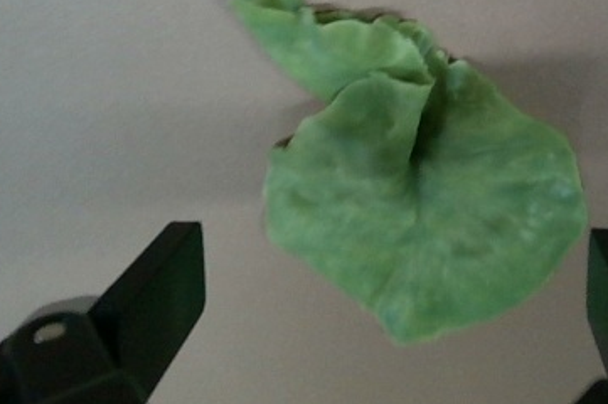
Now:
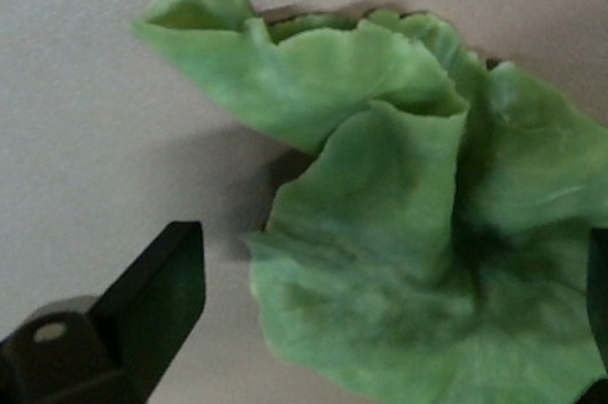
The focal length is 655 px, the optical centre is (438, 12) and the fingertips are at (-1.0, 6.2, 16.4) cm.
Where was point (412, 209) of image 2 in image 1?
[388, 142]
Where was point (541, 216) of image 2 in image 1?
[468, 163]
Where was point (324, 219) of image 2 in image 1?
[327, 145]
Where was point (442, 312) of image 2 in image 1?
[393, 220]
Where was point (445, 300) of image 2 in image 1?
[397, 211]
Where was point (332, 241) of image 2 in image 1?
[329, 160]
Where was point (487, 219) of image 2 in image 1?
[432, 159]
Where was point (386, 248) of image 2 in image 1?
[365, 168]
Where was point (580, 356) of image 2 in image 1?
[480, 265]
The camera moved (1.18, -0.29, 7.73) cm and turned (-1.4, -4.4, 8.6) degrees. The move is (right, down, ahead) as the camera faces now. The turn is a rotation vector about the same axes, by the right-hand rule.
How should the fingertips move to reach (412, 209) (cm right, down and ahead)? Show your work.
Match in image 1: (388, 142)
Lens distortion: small
Without the rotation = (388, 142) rotated by (1.4, 4.4, -8.6) degrees = (457, 127)
Disparity in y = 127 - 209 = -82 px
Pixels from centre = 127 - 12 = 115 px
Depth = (focal length * move down - pixels from centre * move ahead) / disparity = (655 * (-0.29) - 115 * 7.73) / (-82) = (-189.95 - 888.95) / (-82) = -1078.9 / (-82) = 13.2 cm
Right of the camera = (x - centre x) * depth / focal length = (412 - 438) * 13.2 / 655 = -0.5 cm
Down from the camera = (y - centre y) * depth / focal length = (209 - 12) * 13.2 / 655 = 4.0 cm
Offset = (right, down, depth) - fingertips = (-0.5, 4.0, 13.2) - (-1.0, 6.2, 16.4) = (0.5, -2.2, -3.2) cm
Would the fingertips close on that exact spot? no
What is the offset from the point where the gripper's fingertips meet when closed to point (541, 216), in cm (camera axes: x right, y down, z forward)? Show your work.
Match in image 1: (468, 163)
Lens distortion: small
Without the rotation = (468, 163) rotated by (1.4, 4.4, -8.6) degrees = (539, 137)
Disparity in y = 137 - 216 = -79 px
Pixels from centre = 137 - 12 = 125 px
Depth = (focal length * move down - pixels from centre * move ahead) / disparity = (655 * (-0.29) - 125 * 7.73) / (-79) = (-189.95 - 966.25) / (-79) = -1156.2 / (-79) = 14.6 cm
Right of the camera = (x - centre x) * depth / focal length = (541 - 438) * 14.6 / 655 = 2.3 cm
Down from the camera = (y - centre y) * depth / focal length = (216 - 12) * 14.6 / 655 = 4.5 cm
Offset = (right, down, depth) - fingertips = (2.3, 4.5, 14.6) - (-1.0, 6.2, 16.4) = (3.3, -1.7, -1.8) cm
Would the fingertips close on that exact spot? maybe
